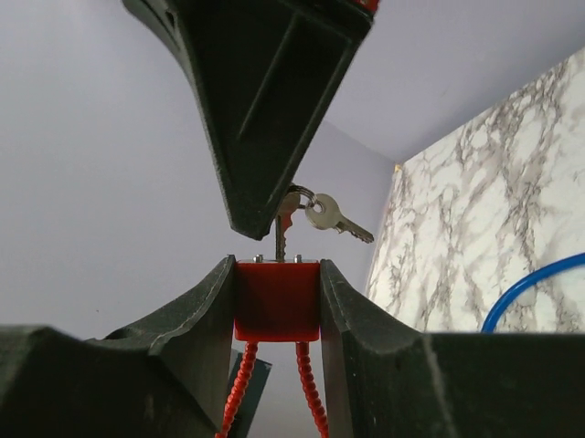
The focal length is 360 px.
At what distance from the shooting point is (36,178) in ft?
2.039

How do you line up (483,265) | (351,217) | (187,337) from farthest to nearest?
(351,217) → (483,265) → (187,337)

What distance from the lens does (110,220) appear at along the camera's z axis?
2.148ft

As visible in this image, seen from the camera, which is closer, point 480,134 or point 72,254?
point 72,254

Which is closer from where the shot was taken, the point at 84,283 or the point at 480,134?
the point at 84,283

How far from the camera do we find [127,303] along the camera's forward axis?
2.071 ft

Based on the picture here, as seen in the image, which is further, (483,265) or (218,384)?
(483,265)

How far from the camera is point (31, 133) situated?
0.635m

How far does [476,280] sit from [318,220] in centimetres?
49.0

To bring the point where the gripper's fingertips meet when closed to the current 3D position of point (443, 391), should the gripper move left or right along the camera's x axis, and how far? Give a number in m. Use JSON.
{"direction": "right", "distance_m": 0.021}

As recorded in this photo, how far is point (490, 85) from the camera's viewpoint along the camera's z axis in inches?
27.96

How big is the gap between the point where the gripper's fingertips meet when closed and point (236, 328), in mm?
30

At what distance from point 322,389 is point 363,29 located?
2.437 feet

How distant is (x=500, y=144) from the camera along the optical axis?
63.8 cm

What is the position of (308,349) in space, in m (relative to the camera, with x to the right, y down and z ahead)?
(0.005, 0.051, 0.143)

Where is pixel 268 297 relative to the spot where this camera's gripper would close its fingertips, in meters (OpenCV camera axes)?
(-0.004, 0.009, -0.013)

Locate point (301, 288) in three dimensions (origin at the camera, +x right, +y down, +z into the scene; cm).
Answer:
(0.2, 2.5, 13.6)

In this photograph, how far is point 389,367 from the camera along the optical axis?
4.4cm

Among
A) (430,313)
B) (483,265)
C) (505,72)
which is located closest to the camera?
(483,265)

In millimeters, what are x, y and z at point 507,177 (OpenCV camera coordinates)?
(351, -76, 585)

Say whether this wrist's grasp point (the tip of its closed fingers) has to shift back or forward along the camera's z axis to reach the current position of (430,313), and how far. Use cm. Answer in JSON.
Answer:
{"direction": "forward", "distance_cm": 45.4}

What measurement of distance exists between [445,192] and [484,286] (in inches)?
9.85

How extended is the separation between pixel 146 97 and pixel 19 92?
0.217m

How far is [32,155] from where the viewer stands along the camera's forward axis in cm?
62.7

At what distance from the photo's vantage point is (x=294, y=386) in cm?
71.9

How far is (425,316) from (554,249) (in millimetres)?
230

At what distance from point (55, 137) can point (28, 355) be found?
2.500ft
